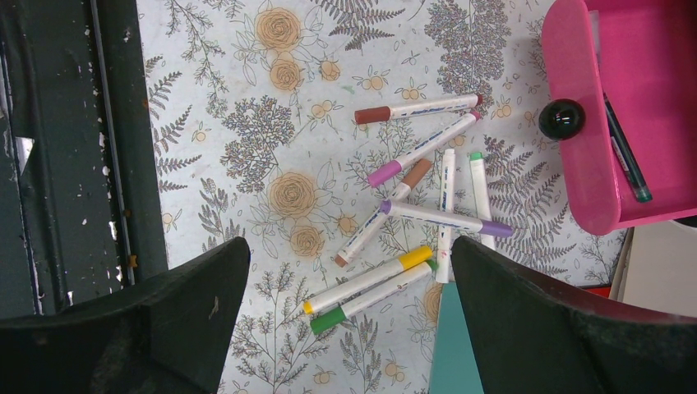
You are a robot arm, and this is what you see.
[request] If the end effector travels 50 millimeters straight along where it's pointed, does it stop short of the glossy pink drawer at <575, 164>?
[reply] yes
[request] Would the gripper still be short of the dark pen at <625, 151> after advancing 50 millimeters in the direction it points?
[reply] yes
[request] How far left/right must the TCP travel to sit in line with the glossy pink drawer at <575, 164>?
[reply] right by 173 millimeters
[request] Lateral offset, tool tip to the dark pen at <625, 151>?
[reply] right by 218 millimeters
